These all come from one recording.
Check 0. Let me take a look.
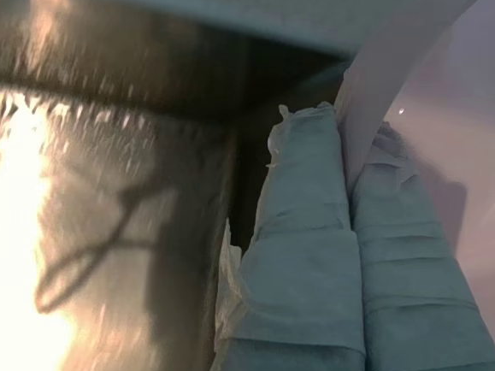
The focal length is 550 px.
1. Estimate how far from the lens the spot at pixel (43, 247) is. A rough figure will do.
Approximately 0.44 meters.
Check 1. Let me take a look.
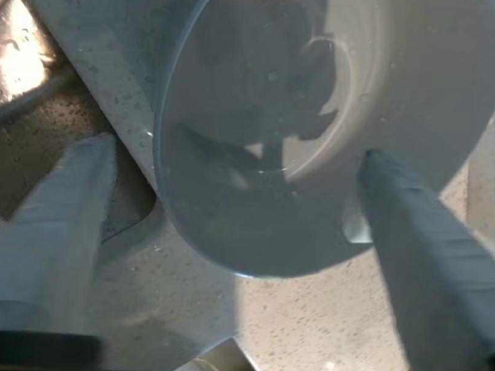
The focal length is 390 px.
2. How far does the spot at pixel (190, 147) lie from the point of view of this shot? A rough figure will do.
Approximately 0.16 meters.
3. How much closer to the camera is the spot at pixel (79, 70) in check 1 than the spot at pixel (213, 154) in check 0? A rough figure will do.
0.34 meters.
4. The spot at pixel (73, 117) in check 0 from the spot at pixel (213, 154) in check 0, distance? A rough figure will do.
Approximately 0.12 meters.
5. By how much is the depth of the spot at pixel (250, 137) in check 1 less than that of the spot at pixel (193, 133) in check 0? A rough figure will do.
0.30 meters.
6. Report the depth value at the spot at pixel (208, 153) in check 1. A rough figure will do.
Approximately 0.16 meters.
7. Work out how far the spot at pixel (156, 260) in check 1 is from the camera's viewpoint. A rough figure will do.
Approximately 0.19 meters.
